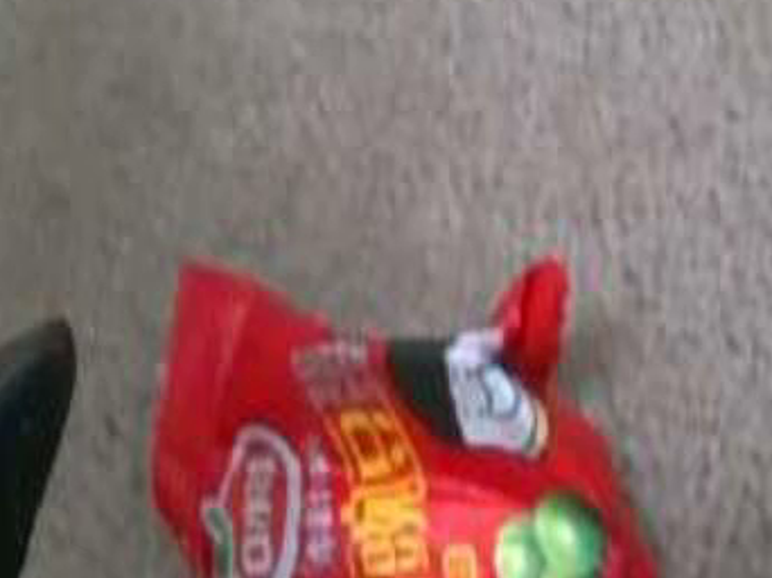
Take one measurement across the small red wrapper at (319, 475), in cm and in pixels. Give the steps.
True size ≈ 6.8 cm
Opposite edges: (152, 478), (619, 472)
Size in the image = √((619 − 152)² + (478 − 472)²) = 467 px
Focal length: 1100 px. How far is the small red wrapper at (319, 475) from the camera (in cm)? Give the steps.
Distance = focal length × true size ÷ size in the image = 1100 × 6.8 ÷ 467 = 16.0 cm
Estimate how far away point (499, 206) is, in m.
0.18
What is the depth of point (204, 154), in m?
0.19
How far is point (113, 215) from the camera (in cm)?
18.4
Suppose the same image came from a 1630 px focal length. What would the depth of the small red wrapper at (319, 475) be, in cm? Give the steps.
Distance = focal length × true size ÷ size in the image = 1630 × 6.8 ÷ 467 = 23.7 cm
